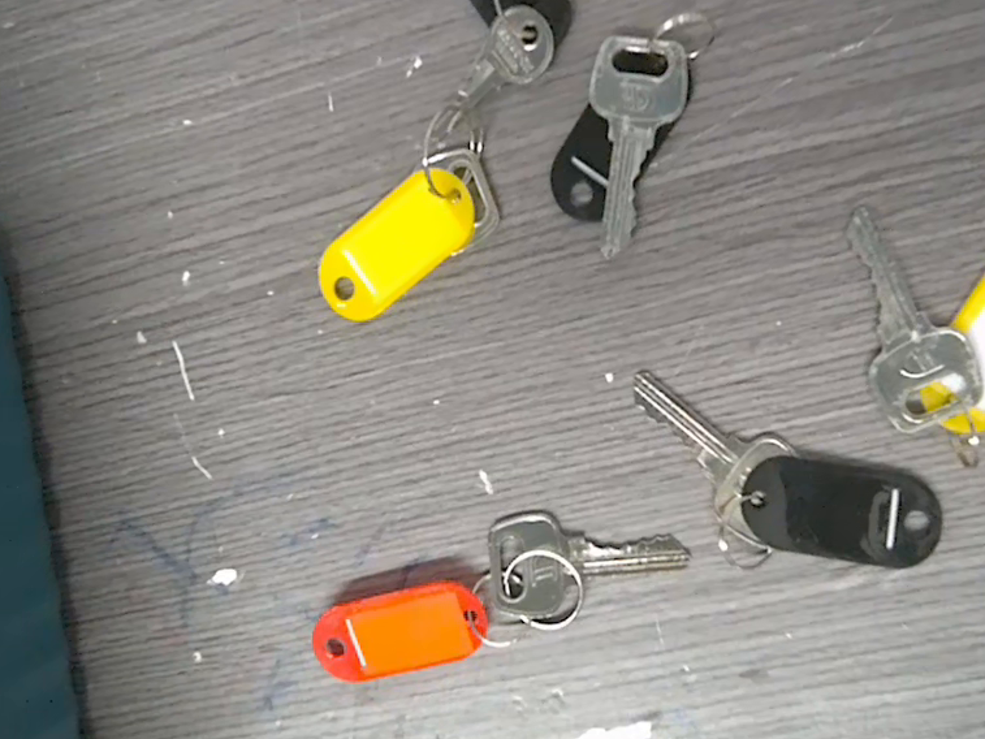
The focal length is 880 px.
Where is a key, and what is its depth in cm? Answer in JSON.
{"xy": [834, 508], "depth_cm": 22.2}
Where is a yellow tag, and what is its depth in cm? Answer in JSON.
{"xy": [418, 227], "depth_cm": 23.5}
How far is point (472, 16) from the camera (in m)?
0.242
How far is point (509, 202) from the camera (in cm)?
24.0
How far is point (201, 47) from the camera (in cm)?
25.5
